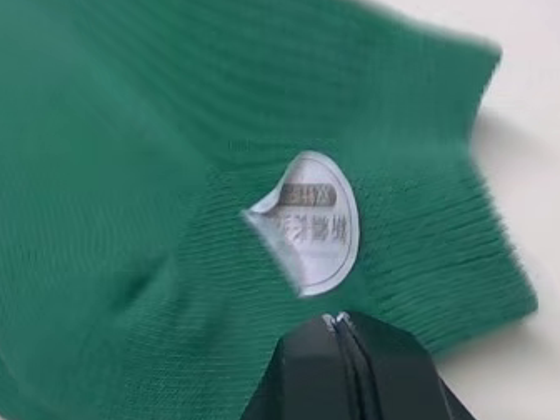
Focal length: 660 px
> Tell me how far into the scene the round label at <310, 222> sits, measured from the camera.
~0.115 meters
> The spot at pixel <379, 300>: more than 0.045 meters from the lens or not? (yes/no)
yes
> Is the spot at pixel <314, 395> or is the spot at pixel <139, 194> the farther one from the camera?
the spot at pixel <139, 194>
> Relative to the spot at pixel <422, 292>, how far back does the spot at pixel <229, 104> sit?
~0.026 meters
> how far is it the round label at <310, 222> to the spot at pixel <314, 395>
~0.050 meters
